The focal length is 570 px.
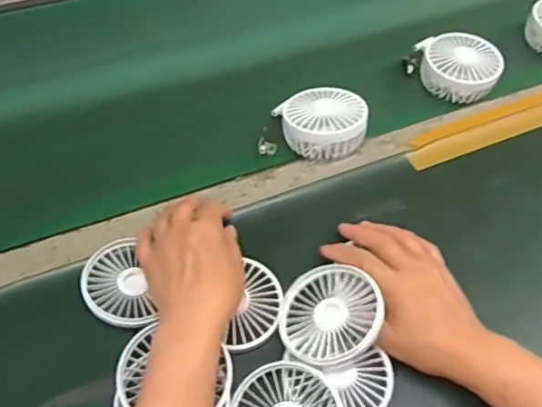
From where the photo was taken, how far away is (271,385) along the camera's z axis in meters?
0.460

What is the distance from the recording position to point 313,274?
1.670 ft

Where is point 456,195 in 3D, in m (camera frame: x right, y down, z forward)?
(0.187, -0.008, 0.587)

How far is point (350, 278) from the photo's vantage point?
19.28 inches

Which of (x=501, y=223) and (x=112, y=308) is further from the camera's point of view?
(x=501, y=223)

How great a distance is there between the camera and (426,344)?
17.83 inches

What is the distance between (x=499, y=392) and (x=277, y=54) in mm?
632

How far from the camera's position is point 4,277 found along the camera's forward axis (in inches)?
20.15

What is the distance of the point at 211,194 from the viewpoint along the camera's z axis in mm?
570

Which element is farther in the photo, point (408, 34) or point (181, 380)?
point (408, 34)

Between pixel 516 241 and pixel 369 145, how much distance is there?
176 mm

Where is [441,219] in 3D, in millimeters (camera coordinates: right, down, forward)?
(169, 16, 573)

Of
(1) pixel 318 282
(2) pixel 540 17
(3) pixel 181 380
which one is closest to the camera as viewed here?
(3) pixel 181 380

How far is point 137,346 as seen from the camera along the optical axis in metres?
0.462

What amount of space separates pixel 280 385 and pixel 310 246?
135mm

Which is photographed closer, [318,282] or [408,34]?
[318,282]

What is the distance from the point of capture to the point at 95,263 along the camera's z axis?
1.666 feet

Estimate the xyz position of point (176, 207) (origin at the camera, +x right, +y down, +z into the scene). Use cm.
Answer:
(-8.7, 0.4, 52.2)

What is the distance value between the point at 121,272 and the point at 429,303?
268 millimetres

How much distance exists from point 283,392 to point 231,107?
1.800ft

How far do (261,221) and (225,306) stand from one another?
0.413 feet

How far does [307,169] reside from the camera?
0.599 m

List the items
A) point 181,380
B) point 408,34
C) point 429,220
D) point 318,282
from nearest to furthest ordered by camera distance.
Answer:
point 181,380
point 318,282
point 429,220
point 408,34
